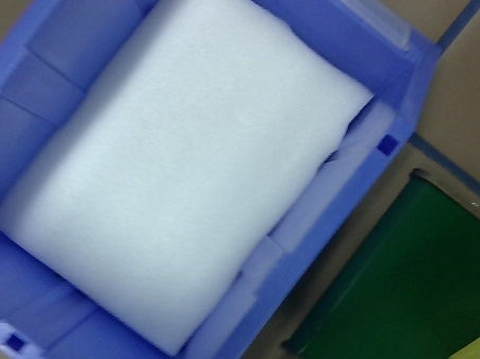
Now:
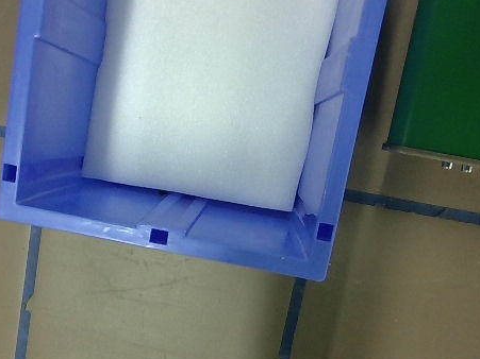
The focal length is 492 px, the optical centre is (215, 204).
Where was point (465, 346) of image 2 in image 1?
out of view
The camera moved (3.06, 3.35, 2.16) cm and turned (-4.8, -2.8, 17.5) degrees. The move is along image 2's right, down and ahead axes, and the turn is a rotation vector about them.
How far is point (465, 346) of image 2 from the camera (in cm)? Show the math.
In image 1: out of view, so can't triangulate
Depth ≈ 42.8 cm
